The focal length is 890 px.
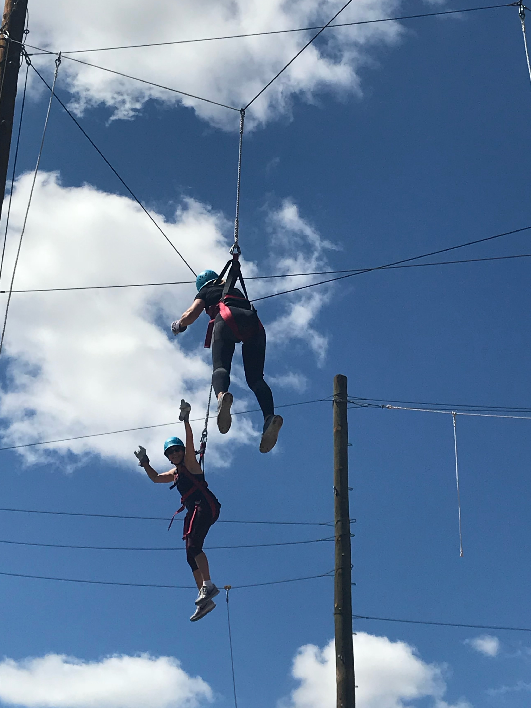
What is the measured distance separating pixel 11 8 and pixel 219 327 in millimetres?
3583

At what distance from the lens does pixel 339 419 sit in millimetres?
11526

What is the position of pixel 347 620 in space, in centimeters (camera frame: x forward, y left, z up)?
(1036, -96, -311)

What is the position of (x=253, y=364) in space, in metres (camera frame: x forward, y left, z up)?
(7.25, 0.10, -0.09)

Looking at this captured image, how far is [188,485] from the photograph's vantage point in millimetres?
7267

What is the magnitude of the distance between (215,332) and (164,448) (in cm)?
106

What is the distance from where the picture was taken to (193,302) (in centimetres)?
731

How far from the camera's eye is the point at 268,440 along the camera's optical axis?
6943 millimetres

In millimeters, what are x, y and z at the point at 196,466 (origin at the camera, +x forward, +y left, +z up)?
(7305, 566, -925)

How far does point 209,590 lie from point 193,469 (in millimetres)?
976

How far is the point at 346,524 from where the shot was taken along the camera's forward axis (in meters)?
10.8

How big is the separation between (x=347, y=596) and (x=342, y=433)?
6.75 ft

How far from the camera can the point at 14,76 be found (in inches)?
302

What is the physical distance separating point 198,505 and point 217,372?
112 centimetres

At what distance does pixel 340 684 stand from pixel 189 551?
12.3 ft

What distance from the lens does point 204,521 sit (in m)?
7.23

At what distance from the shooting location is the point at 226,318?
7071mm

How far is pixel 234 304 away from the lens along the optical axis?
7.22 metres
